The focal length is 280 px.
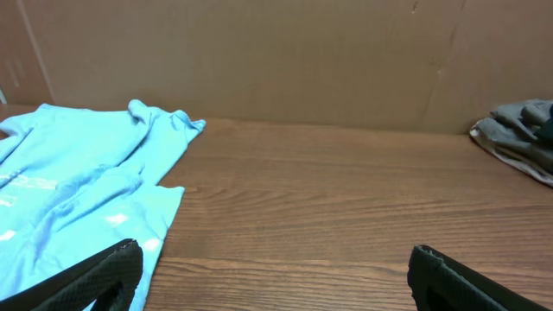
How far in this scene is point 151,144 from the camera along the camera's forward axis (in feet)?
1.52

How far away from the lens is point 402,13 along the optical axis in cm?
53.1

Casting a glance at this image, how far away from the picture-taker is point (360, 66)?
57.7cm

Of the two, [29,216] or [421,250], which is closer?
[421,250]

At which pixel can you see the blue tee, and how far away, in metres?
[78,190], 0.331 metres

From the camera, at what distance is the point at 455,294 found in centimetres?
7.2

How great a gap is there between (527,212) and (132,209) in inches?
21.56

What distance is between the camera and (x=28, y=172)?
1.199ft

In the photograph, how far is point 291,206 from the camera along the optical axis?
38.1 cm

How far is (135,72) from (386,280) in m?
0.57

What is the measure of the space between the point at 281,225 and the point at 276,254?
0.05m

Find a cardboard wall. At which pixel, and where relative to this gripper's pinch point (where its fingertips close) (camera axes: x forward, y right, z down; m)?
(276,60), offset (0.466, 0.000, -0.226)

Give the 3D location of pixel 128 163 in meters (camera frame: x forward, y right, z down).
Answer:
(0.404, -0.216, 0.011)

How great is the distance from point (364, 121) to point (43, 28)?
0.66 m

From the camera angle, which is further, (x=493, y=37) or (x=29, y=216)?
(x=493, y=37)

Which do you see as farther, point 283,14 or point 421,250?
point 283,14

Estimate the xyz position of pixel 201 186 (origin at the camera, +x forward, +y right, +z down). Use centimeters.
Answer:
(40.2, -10.8, 4.3)

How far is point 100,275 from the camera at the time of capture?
74 mm

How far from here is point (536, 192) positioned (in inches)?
18.35
